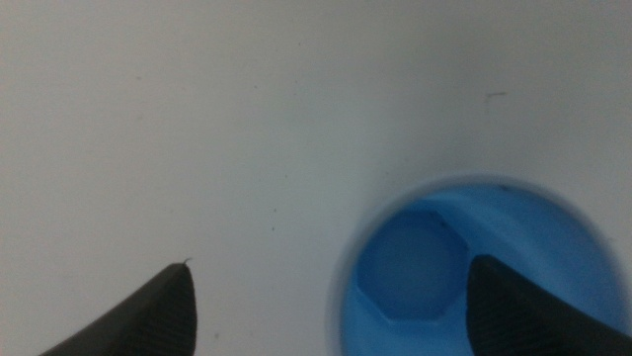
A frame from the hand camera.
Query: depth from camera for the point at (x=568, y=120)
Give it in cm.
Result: The depth is 18.5 centimetres.
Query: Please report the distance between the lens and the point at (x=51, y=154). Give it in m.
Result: Estimated at 0.185 metres.
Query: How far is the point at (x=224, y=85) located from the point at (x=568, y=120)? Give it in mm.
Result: 142 millimetres or so.
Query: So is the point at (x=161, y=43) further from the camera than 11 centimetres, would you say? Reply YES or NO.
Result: YES
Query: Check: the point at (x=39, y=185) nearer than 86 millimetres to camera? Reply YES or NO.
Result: NO
